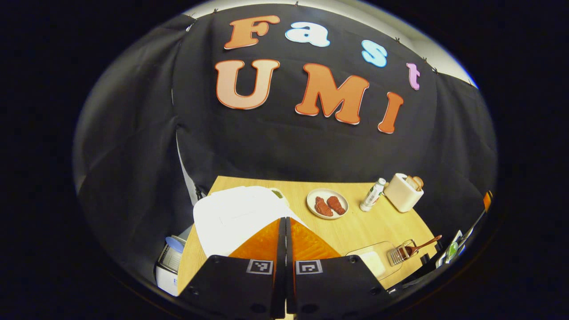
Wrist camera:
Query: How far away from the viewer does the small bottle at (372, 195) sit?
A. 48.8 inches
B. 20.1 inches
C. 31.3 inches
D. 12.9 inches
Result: B
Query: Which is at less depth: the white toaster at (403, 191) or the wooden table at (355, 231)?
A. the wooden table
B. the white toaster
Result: A
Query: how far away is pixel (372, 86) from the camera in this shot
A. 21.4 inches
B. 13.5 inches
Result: A
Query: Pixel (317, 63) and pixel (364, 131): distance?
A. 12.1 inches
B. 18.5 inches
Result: B
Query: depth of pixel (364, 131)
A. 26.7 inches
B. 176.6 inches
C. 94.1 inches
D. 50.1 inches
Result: A
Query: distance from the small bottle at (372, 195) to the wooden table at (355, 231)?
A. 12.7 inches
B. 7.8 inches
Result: B
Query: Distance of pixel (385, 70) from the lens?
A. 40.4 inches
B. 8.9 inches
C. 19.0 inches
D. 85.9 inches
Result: C
